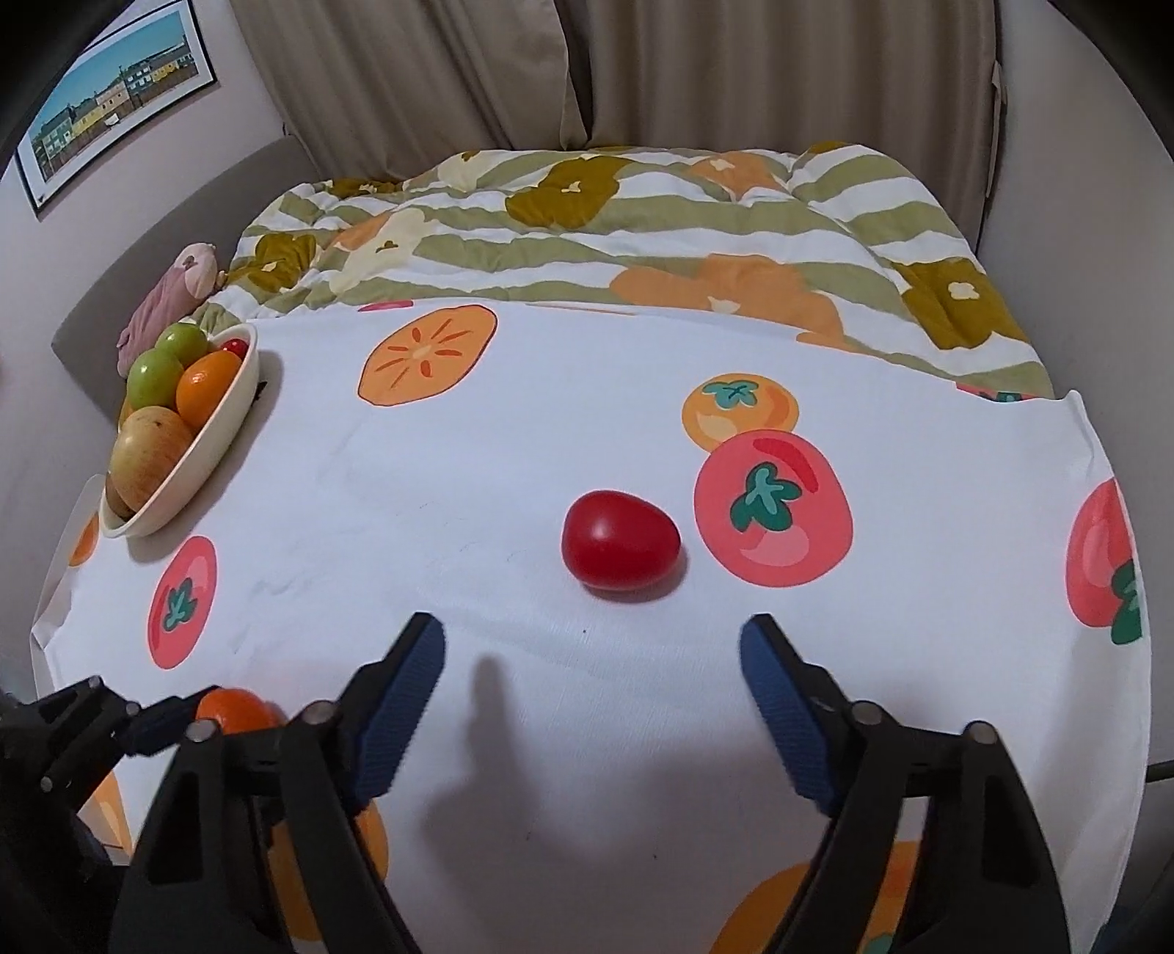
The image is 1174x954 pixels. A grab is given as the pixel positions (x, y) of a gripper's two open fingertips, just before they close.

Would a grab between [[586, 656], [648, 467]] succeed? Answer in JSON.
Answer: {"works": true}

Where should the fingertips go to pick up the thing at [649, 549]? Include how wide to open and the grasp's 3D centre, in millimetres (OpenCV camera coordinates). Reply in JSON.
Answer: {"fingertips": [[610, 629], [634, 489]], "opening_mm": 49, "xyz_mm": [11, 17, 142]}

